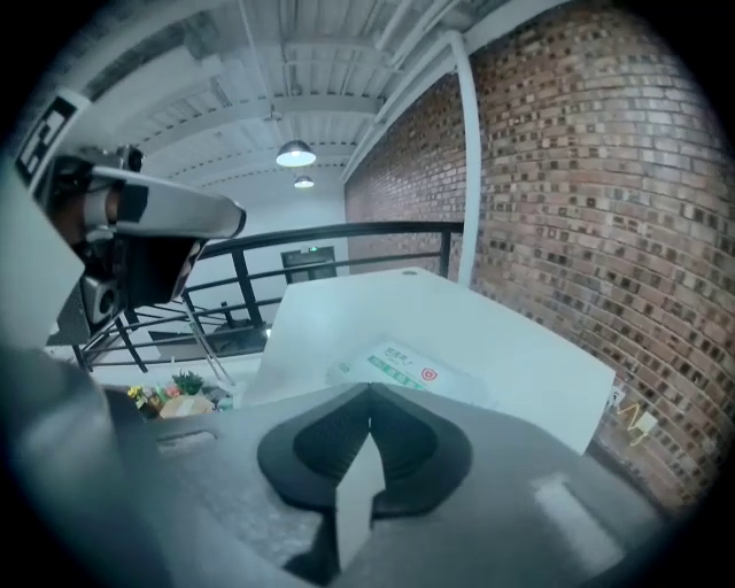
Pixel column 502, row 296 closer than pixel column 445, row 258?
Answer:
yes
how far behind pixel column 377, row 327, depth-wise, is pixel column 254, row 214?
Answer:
around 157.8 inches
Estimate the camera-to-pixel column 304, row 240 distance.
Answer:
around 36.1 inches
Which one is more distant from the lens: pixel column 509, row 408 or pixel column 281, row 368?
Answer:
pixel column 281, row 368
